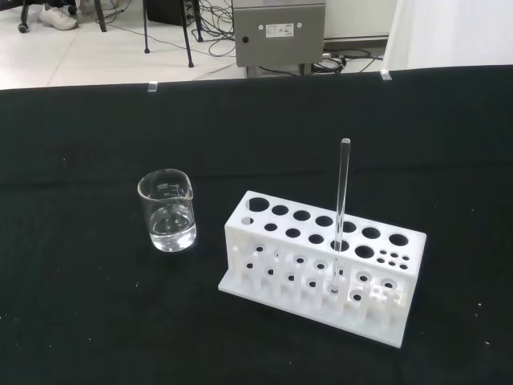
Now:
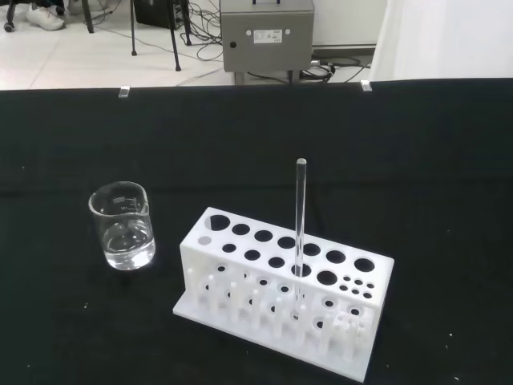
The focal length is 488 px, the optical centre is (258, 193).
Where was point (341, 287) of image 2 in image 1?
[378, 260]
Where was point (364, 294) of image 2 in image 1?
[400, 266]
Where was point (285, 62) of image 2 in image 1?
[297, 56]
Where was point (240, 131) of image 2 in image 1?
[266, 121]
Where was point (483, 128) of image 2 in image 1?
[502, 113]
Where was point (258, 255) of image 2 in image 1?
[298, 233]
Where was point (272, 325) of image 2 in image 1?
[313, 298]
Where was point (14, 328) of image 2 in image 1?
[72, 306]
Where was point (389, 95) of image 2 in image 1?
[409, 83]
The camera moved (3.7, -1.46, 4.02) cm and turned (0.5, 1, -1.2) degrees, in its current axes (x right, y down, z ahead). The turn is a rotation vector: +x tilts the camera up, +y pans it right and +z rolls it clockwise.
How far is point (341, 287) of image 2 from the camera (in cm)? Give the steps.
In image 1: (378, 260)
Lens distortion: small
Without the rotation = (378, 260) rotated by (-0.5, -1, 1.2) degrees = (368, 266)
Disparity in x = 368 - 341 = 27 px
Pixels from centre = 368 - 258 = 110 px
Depth = (focal length * move right - pixels from centre * move ahead) / disparity = (488 * 3.7 - 110 * 4.02) / 27 = (1805.6 - 442.2) / 27 = 1363.4 / 27 = 50.5 cm
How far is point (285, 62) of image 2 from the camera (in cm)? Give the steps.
In image 1: (297, 56)
Lens distortion: small
Without the rotation = (297, 56) rotated by (-0.5, -1, 1.2) degrees = (291, 62)
Disparity in x = 291 - 285 = 6 px, too small to triangulate
Estimated depth: about 259.5 cm
